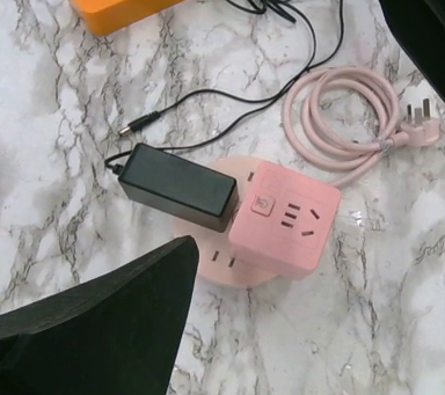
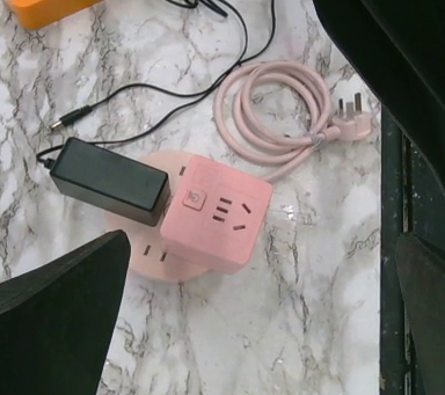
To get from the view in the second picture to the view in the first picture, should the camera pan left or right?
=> left
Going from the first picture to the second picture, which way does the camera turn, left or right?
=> right
